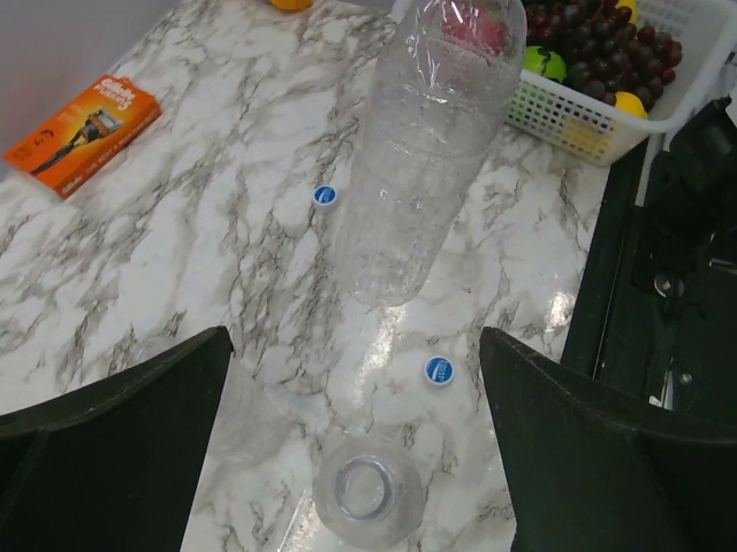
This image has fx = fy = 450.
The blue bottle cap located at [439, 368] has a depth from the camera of 42.9 cm.
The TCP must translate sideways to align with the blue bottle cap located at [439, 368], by 7.1 cm right.
